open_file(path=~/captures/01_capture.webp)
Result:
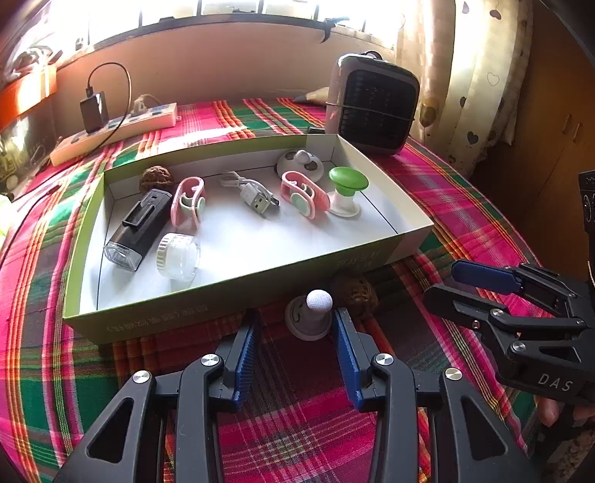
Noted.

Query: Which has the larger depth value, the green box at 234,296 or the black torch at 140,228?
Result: black torch
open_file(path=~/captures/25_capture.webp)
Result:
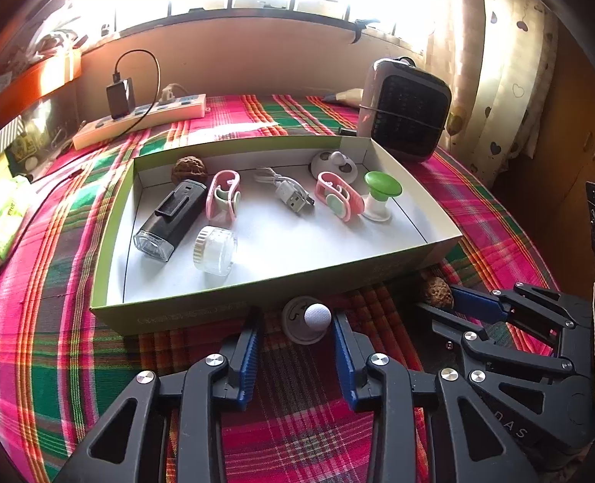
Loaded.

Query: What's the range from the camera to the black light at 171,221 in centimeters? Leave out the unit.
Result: 13.9
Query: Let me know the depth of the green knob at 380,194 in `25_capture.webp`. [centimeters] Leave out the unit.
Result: 17.9
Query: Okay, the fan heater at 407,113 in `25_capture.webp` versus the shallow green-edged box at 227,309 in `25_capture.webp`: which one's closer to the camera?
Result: shallow green-edged box
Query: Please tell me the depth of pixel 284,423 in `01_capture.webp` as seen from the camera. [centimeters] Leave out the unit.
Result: 9.0
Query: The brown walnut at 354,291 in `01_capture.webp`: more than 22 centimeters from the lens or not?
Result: no
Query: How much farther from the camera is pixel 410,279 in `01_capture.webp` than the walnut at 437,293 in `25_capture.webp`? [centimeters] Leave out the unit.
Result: 3.8
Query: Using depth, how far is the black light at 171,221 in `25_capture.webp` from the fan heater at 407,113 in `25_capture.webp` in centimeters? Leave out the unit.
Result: 27.8
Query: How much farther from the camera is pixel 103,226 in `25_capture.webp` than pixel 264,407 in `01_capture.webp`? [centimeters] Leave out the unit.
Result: 6.0
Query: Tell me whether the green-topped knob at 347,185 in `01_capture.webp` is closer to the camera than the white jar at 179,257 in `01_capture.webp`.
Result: no
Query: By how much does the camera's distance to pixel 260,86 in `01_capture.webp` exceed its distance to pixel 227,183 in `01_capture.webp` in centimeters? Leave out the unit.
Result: 28.4
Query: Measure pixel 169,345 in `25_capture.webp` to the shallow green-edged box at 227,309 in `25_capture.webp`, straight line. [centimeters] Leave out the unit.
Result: 4.2
